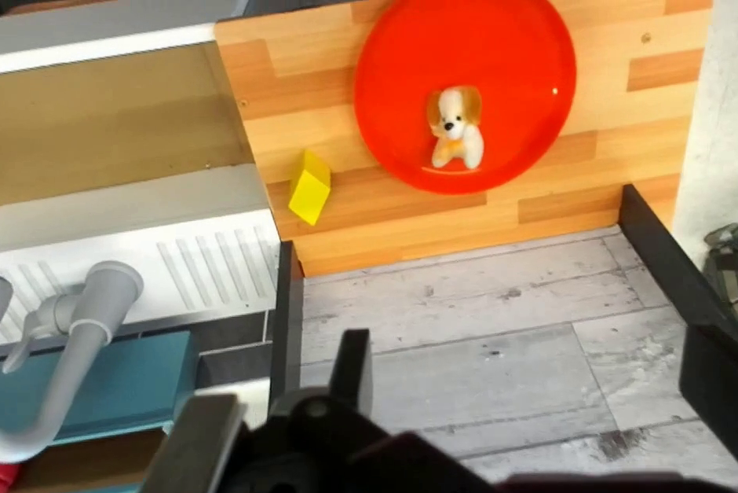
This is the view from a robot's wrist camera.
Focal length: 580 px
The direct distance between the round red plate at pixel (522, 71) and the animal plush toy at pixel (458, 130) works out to 8.1 cm.
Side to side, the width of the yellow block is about 3.2 cm.
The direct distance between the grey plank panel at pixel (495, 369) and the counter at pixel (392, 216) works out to 18.2 cm.
